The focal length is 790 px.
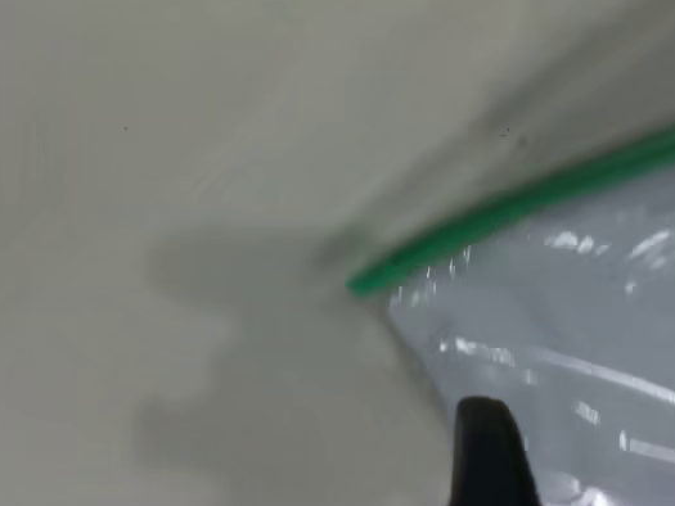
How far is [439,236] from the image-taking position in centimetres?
32.9

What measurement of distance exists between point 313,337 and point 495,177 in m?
0.102

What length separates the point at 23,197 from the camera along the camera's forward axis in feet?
1.062

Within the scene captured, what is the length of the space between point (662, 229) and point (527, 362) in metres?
0.080

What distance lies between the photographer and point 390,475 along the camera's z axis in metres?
0.326

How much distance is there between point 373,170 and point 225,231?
0.067 m

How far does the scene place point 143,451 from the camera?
1.053 ft

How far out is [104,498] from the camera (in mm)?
319

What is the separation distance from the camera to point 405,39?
1.089 ft

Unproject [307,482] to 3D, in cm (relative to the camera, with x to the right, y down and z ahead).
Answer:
(-1.2, 9.5, 32.4)

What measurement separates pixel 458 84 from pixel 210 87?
0.103m

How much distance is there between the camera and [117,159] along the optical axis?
1.070 ft

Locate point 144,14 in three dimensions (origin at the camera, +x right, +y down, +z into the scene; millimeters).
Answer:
(-78, -97, 327)

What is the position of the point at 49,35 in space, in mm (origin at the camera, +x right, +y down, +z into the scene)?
(-115, -88, 324)

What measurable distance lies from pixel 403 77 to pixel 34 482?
0.732 feet

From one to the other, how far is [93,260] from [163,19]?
10.2 cm

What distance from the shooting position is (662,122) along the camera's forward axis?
33.4 centimetres

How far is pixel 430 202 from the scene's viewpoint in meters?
0.330
